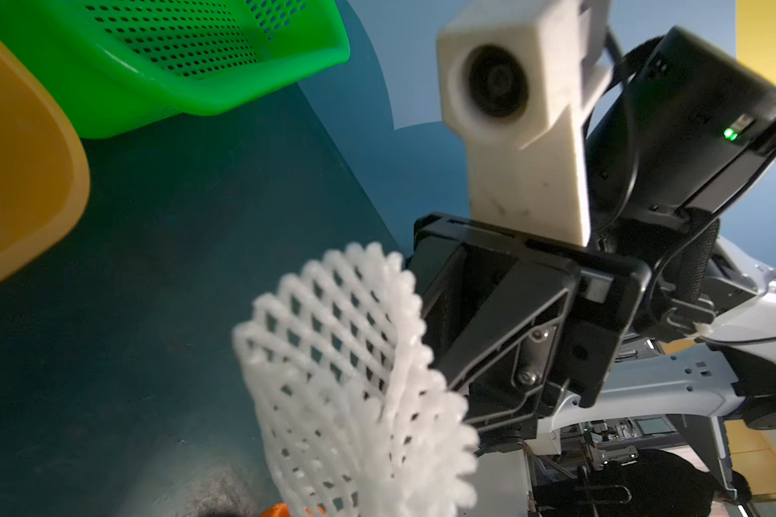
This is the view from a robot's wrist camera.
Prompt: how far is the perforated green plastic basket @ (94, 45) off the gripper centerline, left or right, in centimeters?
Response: left: 11.4cm

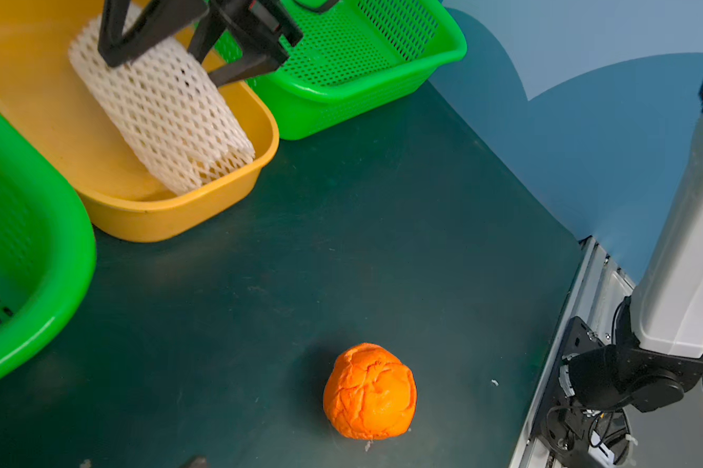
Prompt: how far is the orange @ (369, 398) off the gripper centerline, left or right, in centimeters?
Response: left: 1.5cm

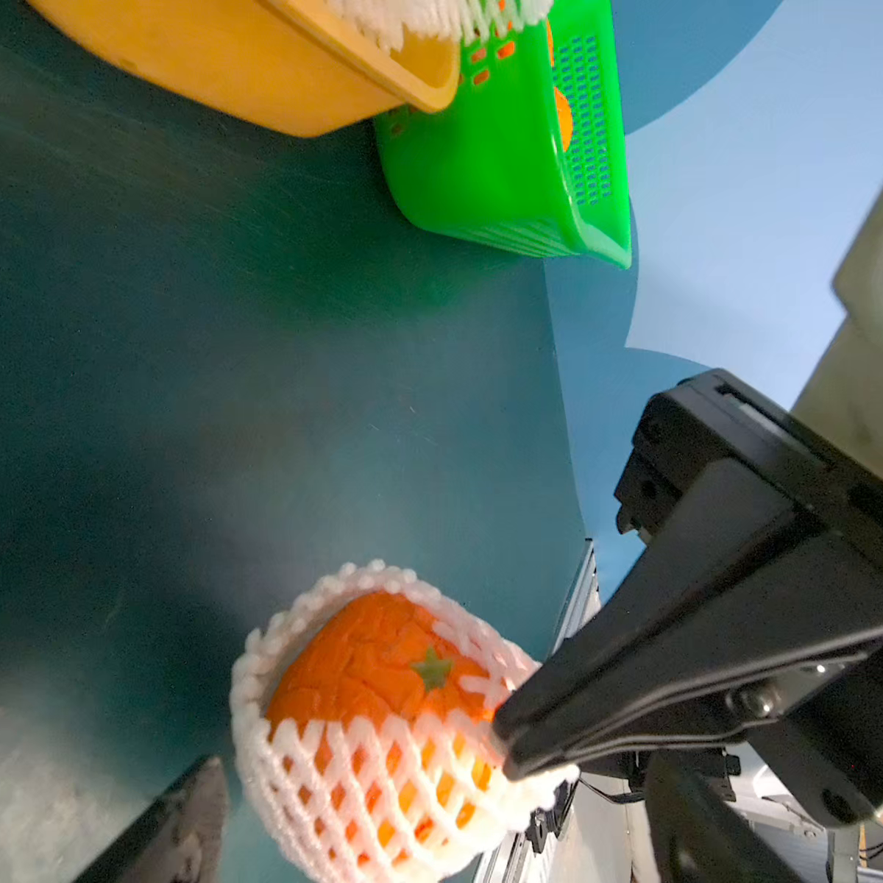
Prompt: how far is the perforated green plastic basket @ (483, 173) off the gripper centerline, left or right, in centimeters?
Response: right: 2.0cm

